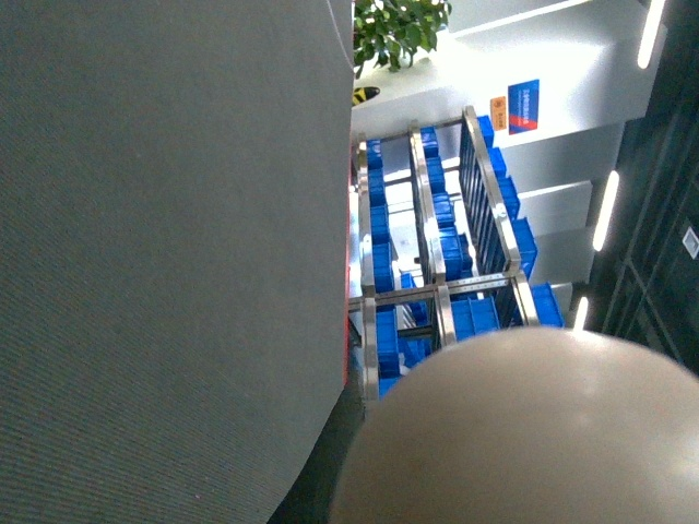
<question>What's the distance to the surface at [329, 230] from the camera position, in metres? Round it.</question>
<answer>0.75 m</answer>
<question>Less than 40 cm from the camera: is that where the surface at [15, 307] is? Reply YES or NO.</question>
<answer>YES</answer>
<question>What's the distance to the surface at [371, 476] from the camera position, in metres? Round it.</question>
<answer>0.09 m</answer>
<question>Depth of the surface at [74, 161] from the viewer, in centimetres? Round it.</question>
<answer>24 cm</answer>
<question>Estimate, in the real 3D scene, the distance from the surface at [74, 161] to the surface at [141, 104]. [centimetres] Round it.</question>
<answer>9 cm</answer>
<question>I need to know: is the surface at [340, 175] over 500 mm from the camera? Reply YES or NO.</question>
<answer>YES</answer>
